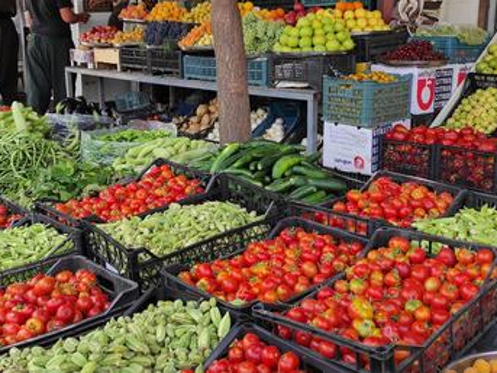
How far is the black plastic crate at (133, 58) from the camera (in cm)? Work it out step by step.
Edge pixels: (118, 58), (148, 58)
Physical size: about 32.2 cm
Size in the image = 148 - 118 = 30 px
Focal length: about 640 px
Distance = focal length * physical size / size in the image = 640 * 32.2 / 30 = 686.9 cm
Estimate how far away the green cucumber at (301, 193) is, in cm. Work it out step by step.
Edge pixels: (288, 198), (315, 186)
Physical size: about 16.3 cm
Size in the image = sqrt((315 - 288)^2 + (198 - 186)^2) = 30 px
Distance = focal length * physical size / size in the image = 640 * 16.3 / 30 = 347.7 cm
